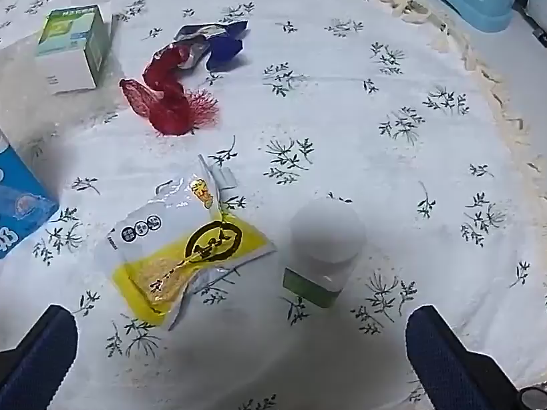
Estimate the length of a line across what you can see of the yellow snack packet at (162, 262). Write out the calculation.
Real size: about 8.5 cm
Edges: (123, 295), (224, 212)
Size in the image = sqrt((224 - 123)^2 + (295 - 212)^2) = 131 px
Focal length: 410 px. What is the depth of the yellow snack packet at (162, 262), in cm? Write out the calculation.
Distance from the camera = focal length * real size / size in the image = 410 * 8.5 / 131 = 26.6 cm
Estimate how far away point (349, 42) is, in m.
0.380
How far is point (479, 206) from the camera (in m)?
0.282
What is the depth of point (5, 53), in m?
0.391
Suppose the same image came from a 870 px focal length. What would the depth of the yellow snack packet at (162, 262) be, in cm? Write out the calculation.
Distance from the camera = focal length * real size / size in the image = 870 * 8.5 / 131 = 56.5 cm
